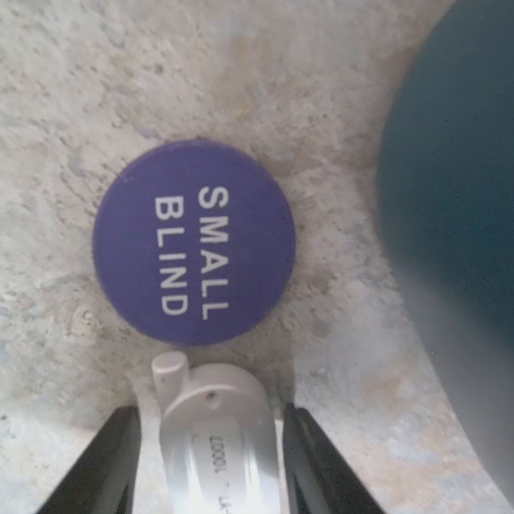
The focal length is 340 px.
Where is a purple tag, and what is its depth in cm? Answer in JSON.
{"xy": [193, 227], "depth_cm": 7.6}
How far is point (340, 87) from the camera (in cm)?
7.3
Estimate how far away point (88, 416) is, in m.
0.091
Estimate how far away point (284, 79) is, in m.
0.072
